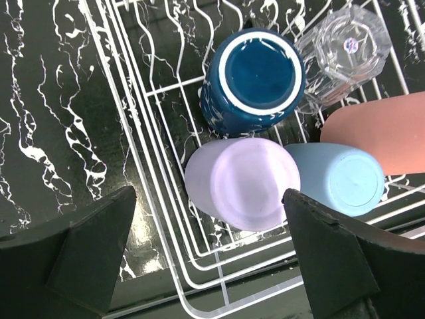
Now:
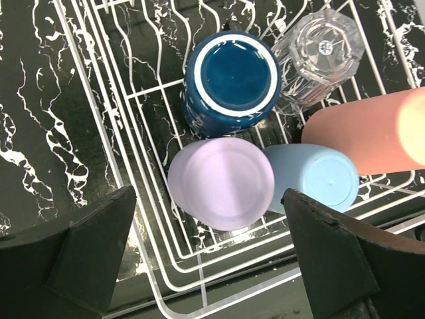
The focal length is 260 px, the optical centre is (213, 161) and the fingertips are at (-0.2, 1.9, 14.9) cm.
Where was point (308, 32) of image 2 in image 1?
[333, 30]
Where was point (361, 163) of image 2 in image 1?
[385, 163]
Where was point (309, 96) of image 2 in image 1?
[331, 94]
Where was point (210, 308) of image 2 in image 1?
[228, 308]
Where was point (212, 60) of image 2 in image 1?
[237, 57]
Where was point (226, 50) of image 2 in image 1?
[252, 47]
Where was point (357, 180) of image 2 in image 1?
[382, 180]
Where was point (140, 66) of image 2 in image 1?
[158, 63]
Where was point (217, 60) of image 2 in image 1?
[242, 57]
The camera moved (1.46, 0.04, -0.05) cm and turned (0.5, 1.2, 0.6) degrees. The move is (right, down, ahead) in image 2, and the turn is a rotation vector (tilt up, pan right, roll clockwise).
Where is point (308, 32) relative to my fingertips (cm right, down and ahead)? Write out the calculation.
In image 1: (333, 30)
Lens distortion: small
Without the rotation = (333, 30) rotated by (-0.5, -1.2, -0.6) degrees = (325, 33)
Parallax in x = 325 − 308 = 17 px
Pixels from centre = 325 − 213 = 112 px
Depth = (focal length × move right − pixels from centre × move ahead) / parallax = (260 × 1.46 − 112 × (-0.05)) / 17 = (379.6 − (-5.6)) / 17 = 385.2 / 17 = 22.7 cm
Right of the camera ≈ 8.4 cm
Down from the camera ≈ -11.4 cm
From the fingertips = (right, down, depth) − fingertips = (8.4, -11.4, 22.7) − (-0.2, 1.9, 14.9) = (8.6, -13.3, 7.8) cm
Between the fingers? no
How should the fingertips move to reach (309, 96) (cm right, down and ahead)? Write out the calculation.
In image 1: (331, 94)
Lens distortion: small
Without the rotation = (331, 94) rotated by (-0.5, -1.2, -0.6) degrees = (324, 96)
Parallax in x = 324 − 309 = 15 px
Pixels from centre = 324 − 213 = 111 px
Depth = (focal length × move right − pixels from centre × move ahead) / parallax = (260 × 1.46 − 111 × (-0.05)) / 15 = (379.6 − (-5.55)) / 15 = 385.15 / 15 = 25.7 cm
Right of the camera ≈ 9.5 cm
Down from the camera ≈ -6.6 cm
From the fingertips = (right, down, depth) − fingertips = (9.5, -6.6, 25.7) − (-0.2, 1.9, 14.9) = (9.7, -8.5, 10.8) cm
Between the fingers? no
